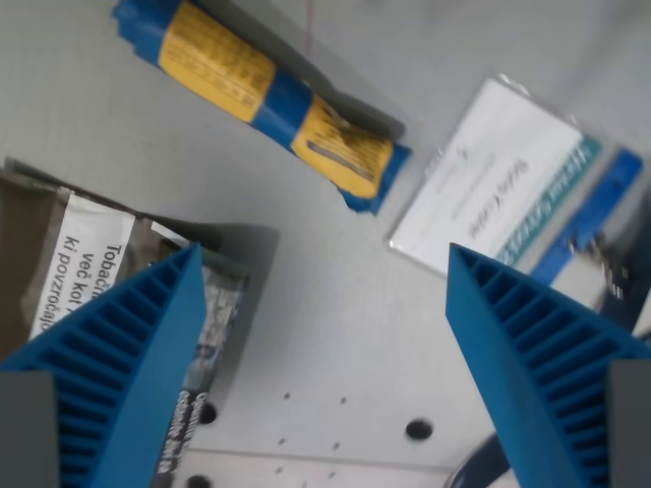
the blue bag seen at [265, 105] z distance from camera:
28.5 cm
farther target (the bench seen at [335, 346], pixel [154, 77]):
the bench seen at [335, 346]
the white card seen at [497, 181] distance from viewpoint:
33.5 cm
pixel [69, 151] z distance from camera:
32.8 cm
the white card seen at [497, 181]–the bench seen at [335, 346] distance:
13.7 cm
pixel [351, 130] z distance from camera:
30.0 cm
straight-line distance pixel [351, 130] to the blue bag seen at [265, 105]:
4.4 cm
